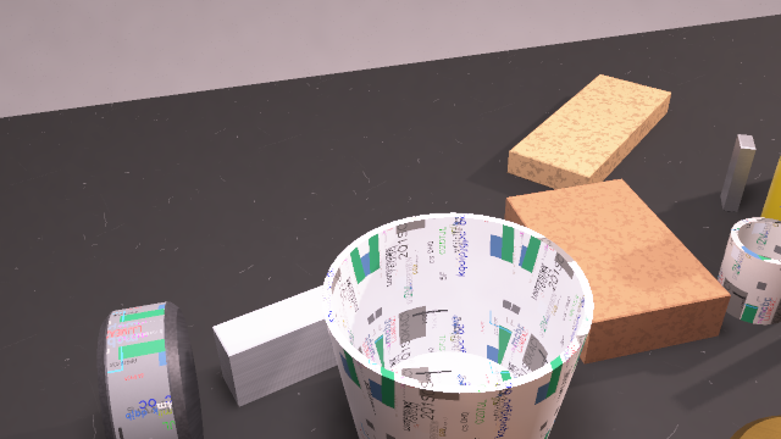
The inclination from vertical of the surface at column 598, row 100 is 90°.
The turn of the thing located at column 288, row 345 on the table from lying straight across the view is 30°.
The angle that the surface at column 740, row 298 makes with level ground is 89°.
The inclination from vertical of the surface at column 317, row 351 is 0°.
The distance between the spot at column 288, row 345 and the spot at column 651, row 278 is 0.213 meters.
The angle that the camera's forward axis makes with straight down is 54°.
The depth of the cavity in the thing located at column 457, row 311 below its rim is 0.088 meters.
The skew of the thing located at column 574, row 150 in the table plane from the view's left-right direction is 53°.
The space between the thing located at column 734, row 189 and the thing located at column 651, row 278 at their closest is 0.079 meters.
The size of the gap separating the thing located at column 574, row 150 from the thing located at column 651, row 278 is 0.026 meters.
